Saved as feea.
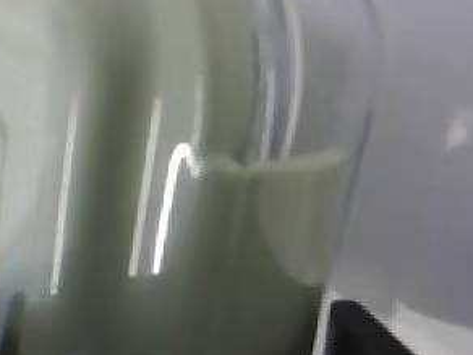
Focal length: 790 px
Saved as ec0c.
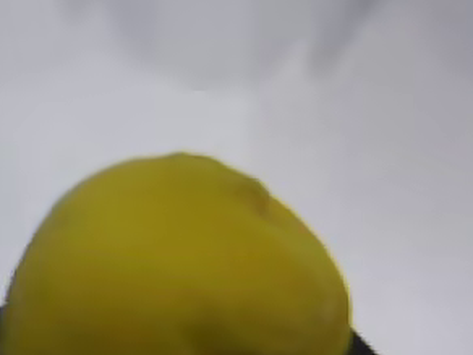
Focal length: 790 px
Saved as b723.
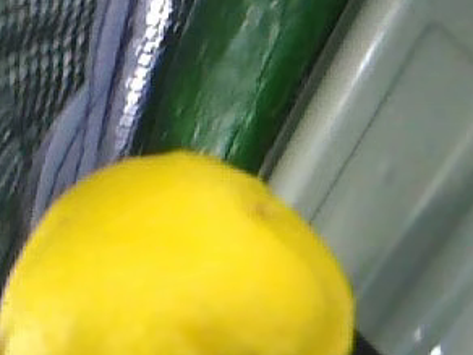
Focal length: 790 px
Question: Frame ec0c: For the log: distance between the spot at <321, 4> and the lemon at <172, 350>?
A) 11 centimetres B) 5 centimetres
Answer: A)

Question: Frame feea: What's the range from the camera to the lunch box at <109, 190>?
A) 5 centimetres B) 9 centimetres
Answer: B)

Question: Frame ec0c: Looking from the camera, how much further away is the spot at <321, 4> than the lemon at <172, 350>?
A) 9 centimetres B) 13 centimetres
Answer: A)

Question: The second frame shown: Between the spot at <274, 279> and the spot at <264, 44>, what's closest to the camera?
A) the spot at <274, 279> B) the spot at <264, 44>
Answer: A)

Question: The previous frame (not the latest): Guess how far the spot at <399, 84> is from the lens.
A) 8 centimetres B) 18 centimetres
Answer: B)

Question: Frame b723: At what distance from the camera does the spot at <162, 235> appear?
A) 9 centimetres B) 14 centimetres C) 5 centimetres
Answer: A)

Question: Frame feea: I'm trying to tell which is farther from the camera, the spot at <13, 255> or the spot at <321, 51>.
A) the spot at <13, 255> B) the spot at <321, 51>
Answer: B)

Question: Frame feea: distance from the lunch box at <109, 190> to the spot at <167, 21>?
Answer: 2 centimetres

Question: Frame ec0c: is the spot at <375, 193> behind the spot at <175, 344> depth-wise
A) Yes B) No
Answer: A)

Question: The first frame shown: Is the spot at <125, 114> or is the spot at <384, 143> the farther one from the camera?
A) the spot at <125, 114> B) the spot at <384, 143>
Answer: B)

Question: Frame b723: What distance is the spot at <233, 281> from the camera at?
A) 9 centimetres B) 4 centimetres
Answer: A)

